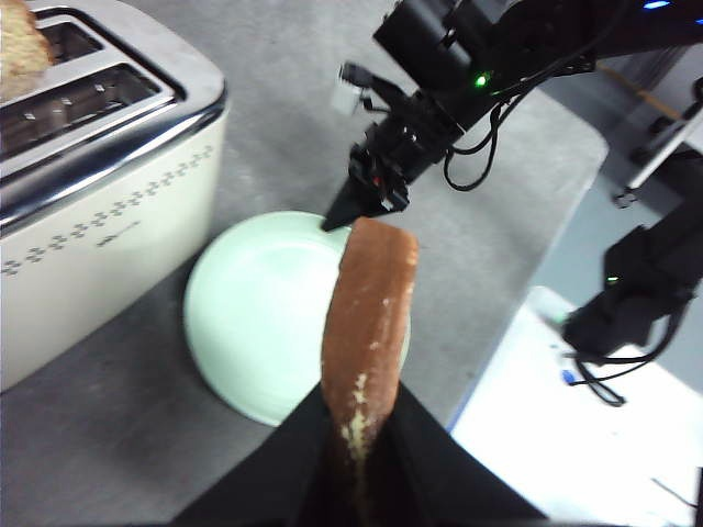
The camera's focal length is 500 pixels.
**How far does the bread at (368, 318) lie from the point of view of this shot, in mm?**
I'd estimate 94 millimeters.

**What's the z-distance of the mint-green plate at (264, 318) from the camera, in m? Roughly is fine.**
Maybe 0.47 meters.

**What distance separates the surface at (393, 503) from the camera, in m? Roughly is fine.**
Its depth is about 0.10 meters.

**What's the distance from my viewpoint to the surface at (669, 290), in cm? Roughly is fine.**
Estimated at 46 centimeters.

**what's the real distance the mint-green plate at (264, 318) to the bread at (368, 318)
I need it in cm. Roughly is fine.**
About 39 centimeters.

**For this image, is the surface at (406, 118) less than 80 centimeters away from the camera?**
yes

